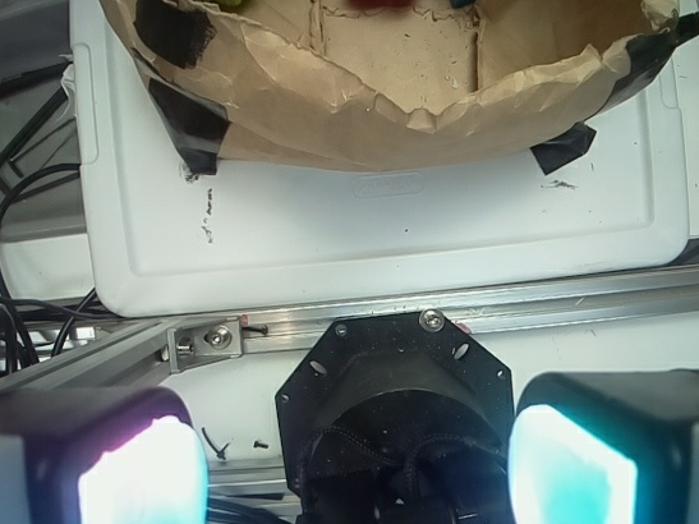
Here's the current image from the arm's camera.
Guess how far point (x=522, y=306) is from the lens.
Depth: 290 millimetres.
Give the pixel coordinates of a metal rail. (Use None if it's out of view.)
(x=490, y=309)
